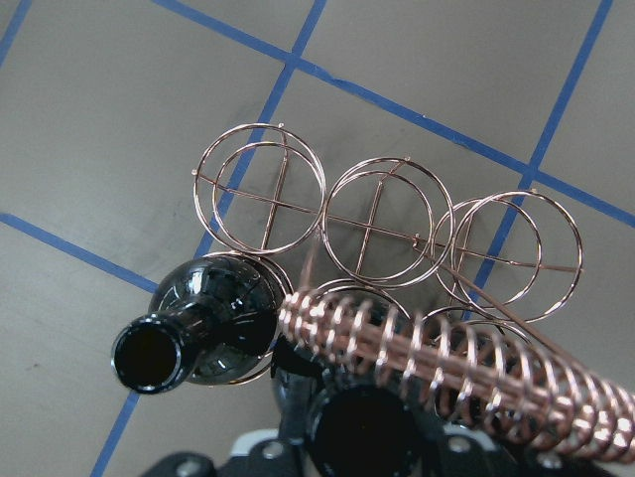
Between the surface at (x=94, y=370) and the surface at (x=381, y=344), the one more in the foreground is the surface at (x=381, y=344).
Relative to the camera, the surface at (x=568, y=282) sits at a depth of 0.407 metres.
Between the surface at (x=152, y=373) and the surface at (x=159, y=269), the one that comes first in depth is the surface at (x=152, y=373).
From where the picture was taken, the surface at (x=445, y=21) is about 0.410 metres away.
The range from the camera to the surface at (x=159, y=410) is 0.413 metres.
